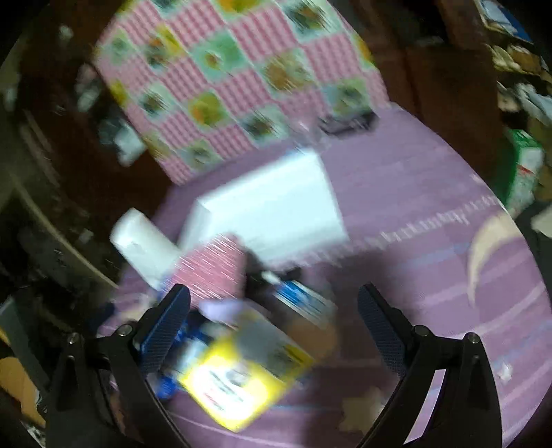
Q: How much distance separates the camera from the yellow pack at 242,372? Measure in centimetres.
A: The camera is 13.4cm from the yellow pack at 242,372.
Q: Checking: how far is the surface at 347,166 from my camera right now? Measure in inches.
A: Approximately 13.6in.
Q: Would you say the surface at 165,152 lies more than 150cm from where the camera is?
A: Nope
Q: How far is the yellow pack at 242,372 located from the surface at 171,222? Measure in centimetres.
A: About 53.8cm.
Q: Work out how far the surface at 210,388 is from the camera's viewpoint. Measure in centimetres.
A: It's about 13.0cm away.
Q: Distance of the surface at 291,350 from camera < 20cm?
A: Yep
